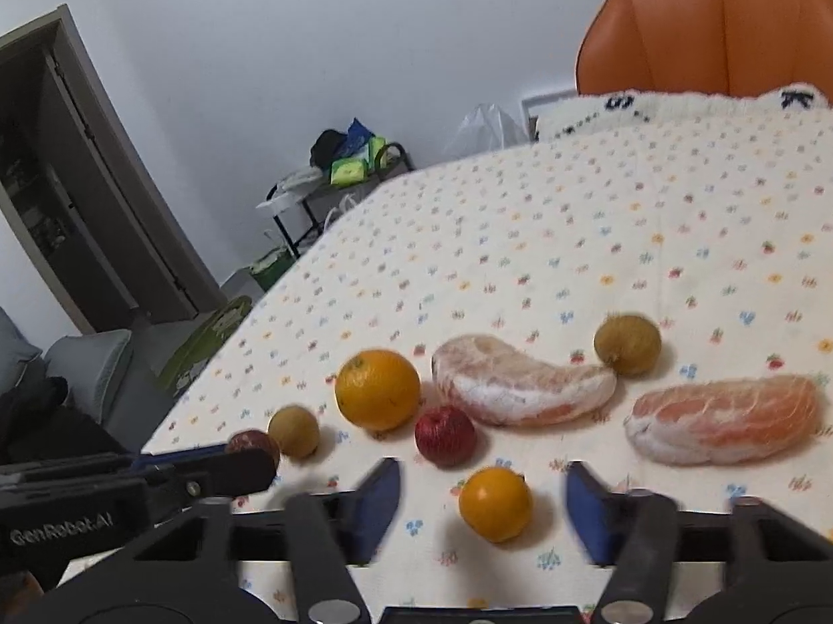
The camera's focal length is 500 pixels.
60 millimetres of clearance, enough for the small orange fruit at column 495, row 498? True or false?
true
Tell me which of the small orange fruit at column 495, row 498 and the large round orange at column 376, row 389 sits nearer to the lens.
the small orange fruit
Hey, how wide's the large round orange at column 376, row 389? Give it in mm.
around 39 millimetres
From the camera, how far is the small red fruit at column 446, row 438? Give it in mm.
around 191 millimetres
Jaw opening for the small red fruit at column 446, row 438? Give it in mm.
around 24 millimetres
